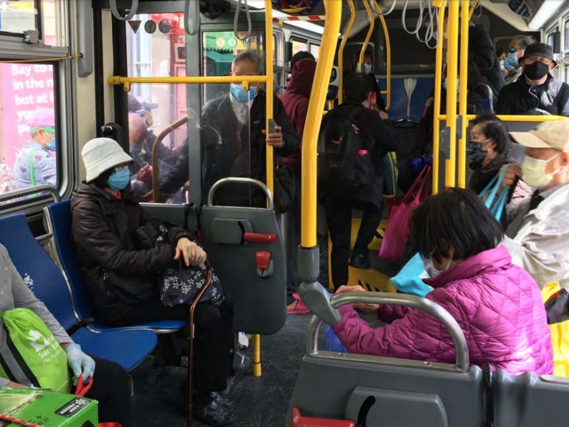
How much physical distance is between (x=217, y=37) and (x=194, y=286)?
1.52 metres

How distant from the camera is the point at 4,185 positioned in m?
3.13

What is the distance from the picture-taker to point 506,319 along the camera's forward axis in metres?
1.69

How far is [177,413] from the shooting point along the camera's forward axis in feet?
10.2

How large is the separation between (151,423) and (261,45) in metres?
2.07

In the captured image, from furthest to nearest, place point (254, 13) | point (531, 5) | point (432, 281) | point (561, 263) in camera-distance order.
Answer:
point (531, 5) > point (254, 13) > point (561, 263) > point (432, 281)

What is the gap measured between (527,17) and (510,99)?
89.2 inches

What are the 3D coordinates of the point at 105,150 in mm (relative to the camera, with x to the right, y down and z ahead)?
(-764, -269, 2984)

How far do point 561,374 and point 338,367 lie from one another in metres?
0.77

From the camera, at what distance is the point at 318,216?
5126 millimetres

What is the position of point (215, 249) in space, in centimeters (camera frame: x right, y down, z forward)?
(-34, 18, 347)

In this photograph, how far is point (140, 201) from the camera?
3.77 metres

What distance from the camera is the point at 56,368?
6.94 feet

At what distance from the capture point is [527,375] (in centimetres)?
150

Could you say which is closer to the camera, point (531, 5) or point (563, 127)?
point (563, 127)

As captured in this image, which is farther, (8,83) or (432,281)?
(8,83)

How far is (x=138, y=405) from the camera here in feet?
10.5

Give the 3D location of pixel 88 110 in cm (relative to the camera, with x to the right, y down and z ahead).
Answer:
(-101, -53, 360)

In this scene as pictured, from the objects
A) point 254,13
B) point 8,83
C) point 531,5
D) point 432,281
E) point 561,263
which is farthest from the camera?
point 531,5

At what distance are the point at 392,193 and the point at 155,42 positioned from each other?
6.96 feet

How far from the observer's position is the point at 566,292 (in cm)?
223

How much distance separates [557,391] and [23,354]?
1454 mm

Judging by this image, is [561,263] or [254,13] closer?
[561,263]
